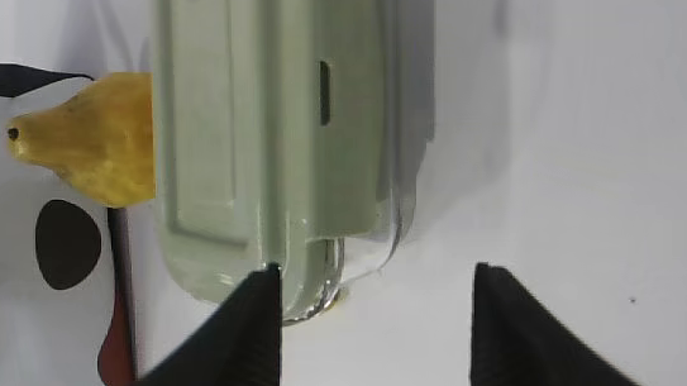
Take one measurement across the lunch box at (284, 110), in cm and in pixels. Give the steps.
True size ≈ 9.1 cm
Edge pixels: (154, 110), (397, 110)
Apparent size = 397 - 154 = 243 px
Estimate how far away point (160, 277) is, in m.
0.389
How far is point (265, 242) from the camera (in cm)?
18.8
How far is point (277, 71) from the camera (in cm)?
18.2
